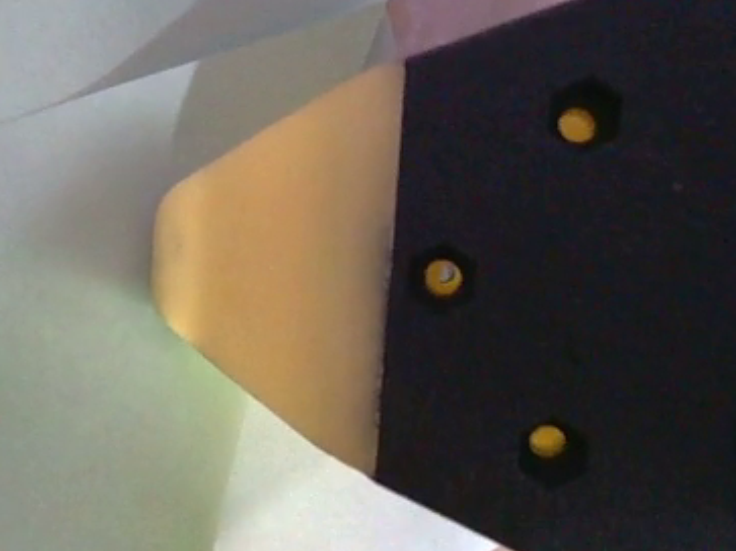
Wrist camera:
Please tell me the depth of the surface at (193,128) as seen from the camera.
Answer:
9.9 cm
Checking: how far is the surface at (455,296) from my camera right now?
Answer:
6.8 cm
Which is at less depth: the surface at (142,100) or the surface at (597,319)?
Answer:
The surface at (597,319)
